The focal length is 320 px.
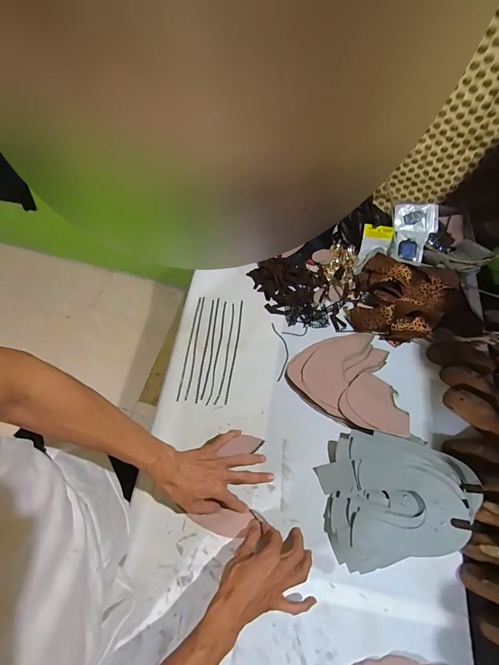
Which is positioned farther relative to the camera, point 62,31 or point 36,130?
point 36,130

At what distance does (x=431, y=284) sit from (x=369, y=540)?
515 millimetres

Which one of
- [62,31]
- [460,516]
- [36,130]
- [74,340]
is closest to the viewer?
[460,516]

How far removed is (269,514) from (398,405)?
32.2 centimetres

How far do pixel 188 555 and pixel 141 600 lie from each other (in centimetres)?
9.0

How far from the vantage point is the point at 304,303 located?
2.445 ft

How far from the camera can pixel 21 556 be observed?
0.25 m

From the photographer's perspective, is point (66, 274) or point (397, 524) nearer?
point (397, 524)

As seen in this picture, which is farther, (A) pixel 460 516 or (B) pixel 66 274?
(B) pixel 66 274

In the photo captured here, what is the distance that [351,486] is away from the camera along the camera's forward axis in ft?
1.84

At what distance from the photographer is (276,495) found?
571 millimetres

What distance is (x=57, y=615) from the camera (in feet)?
0.90

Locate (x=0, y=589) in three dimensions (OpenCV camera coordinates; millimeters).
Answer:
(-175, 181, 224)

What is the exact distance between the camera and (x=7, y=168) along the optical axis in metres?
1.22

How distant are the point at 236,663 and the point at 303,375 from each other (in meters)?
0.47

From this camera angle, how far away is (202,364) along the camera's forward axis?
66.7 cm

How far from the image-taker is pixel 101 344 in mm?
1581

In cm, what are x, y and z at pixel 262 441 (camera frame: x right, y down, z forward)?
(2.4, 20.9, 60.9)

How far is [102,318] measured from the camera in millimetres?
1613

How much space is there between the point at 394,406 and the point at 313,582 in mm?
337

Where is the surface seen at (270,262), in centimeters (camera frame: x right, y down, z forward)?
(4.9, -16.3, 74.6)

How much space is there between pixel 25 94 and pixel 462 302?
140.7 cm

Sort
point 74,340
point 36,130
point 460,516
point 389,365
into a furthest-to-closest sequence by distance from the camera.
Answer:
point 74,340 > point 36,130 > point 389,365 > point 460,516
